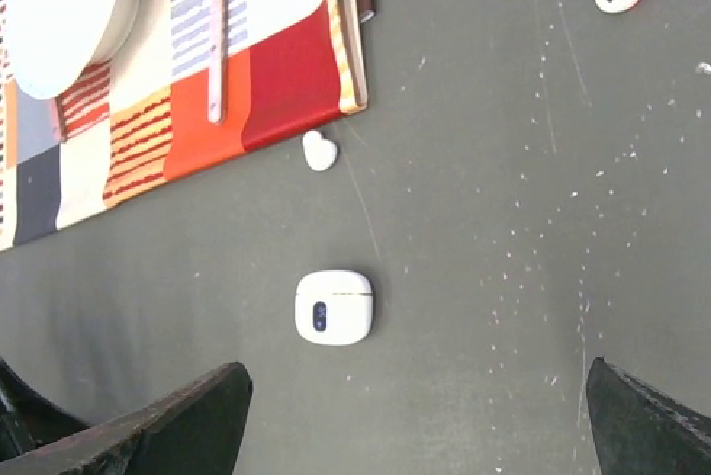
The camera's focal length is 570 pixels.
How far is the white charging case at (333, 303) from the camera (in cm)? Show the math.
Actual size: about 4.4 cm
Endpoints: (333, 270), (333, 344)
Size in the image = 344 - 270 = 74 px
Distance = focal length * actual size / size in the image = 570 * 4.4 / 74 = 33.9 cm
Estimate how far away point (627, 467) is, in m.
0.121
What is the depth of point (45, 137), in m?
0.577
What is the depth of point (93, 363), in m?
0.510
